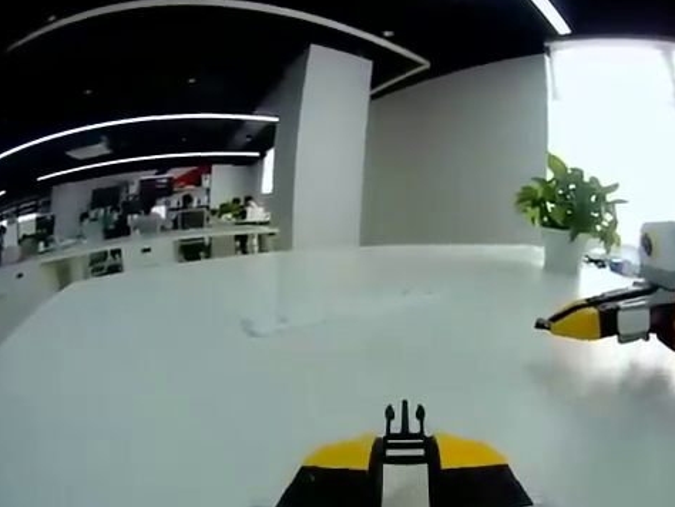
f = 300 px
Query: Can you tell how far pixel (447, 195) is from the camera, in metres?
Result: ~2.651 metres
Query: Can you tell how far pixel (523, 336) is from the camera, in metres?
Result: ~0.262 metres
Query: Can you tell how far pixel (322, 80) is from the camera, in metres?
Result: ~2.507 metres
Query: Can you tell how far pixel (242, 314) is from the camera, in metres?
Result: ~0.344 metres
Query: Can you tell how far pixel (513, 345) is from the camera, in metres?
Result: ~0.246 metres
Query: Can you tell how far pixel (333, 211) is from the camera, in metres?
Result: ~2.632 metres
